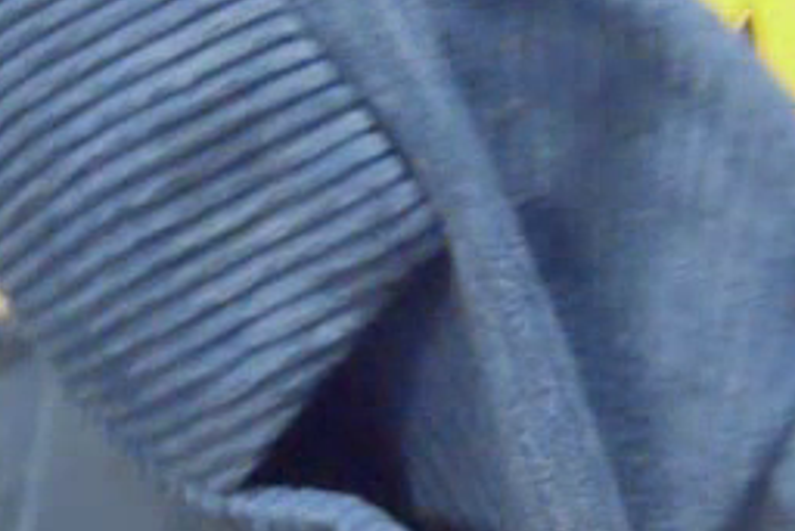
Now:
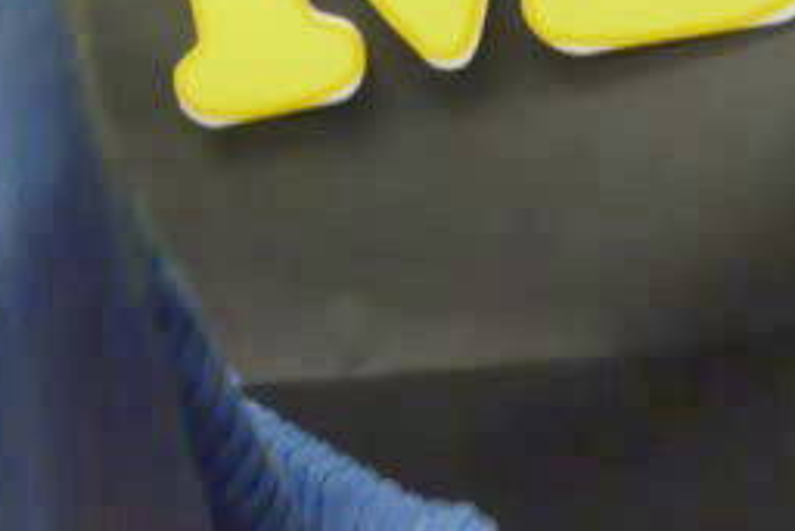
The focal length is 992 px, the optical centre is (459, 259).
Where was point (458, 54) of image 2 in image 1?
hidden
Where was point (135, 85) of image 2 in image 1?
hidden
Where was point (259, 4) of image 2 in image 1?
hidden
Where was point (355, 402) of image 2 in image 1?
hidden
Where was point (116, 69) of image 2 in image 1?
hidden
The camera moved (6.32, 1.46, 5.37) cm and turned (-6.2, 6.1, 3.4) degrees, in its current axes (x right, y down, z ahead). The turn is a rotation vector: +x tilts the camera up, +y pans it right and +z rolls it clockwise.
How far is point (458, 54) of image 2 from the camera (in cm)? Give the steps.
In image 1: hidden, so can't triangulate
Depth by eye ≈ 49.1 cm
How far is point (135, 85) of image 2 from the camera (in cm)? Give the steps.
In image 1: hidden, so can't triangulate
Depth by eye ≈ 53.0 cm
